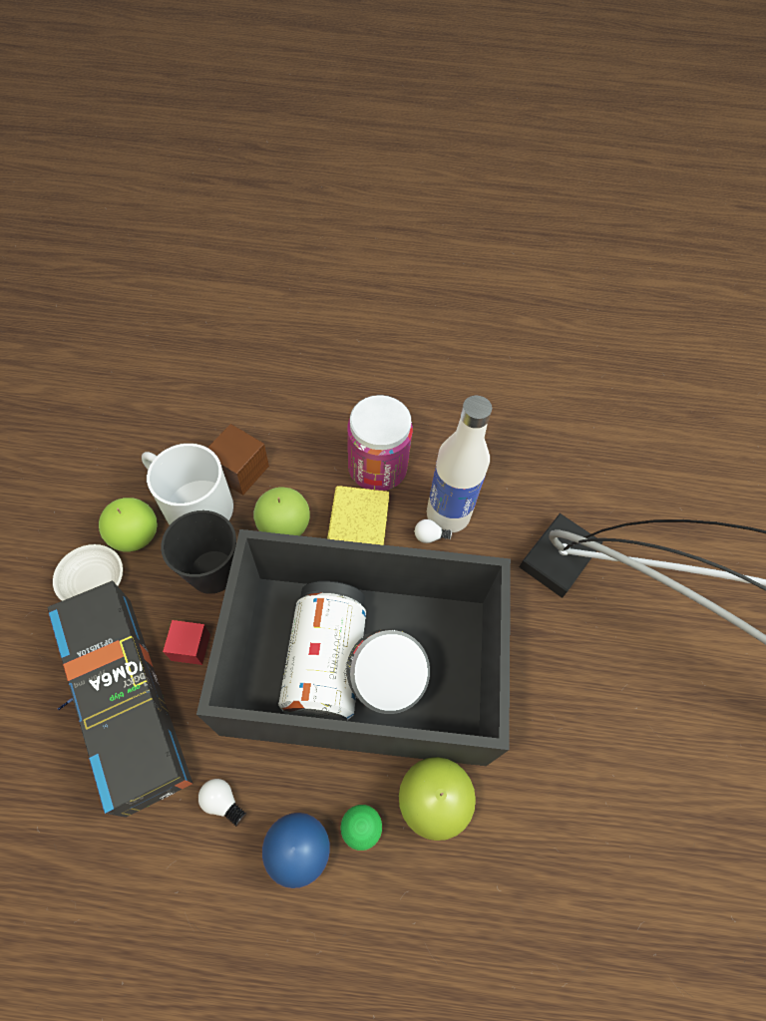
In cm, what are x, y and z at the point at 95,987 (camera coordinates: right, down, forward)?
(-27.2, 45.1, 60.8)

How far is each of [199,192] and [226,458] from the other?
0.622 meters

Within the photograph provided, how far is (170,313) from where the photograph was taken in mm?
1021

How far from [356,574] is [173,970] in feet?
1.407

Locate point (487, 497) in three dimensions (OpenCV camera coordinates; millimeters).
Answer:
(143, -18, 882)

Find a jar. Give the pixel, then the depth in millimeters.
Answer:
(379, 443), 781 millimeters

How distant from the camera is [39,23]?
1415 millimetres

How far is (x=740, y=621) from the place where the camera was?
2.233ft

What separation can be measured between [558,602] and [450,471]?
0.231 metres

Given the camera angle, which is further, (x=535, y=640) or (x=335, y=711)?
(x=535, y=640)

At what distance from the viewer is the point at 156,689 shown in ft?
2.340

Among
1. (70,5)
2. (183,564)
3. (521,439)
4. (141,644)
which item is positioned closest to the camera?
(141,644)

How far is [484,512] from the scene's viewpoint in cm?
87.0

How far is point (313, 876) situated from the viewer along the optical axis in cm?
61.8

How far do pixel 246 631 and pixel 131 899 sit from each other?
288 mm

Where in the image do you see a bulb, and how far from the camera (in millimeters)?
(430, 531), 821 millimeters

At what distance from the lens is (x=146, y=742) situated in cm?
65.0

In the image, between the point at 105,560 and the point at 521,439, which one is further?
the point at 521,439

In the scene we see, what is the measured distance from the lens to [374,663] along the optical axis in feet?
2.171
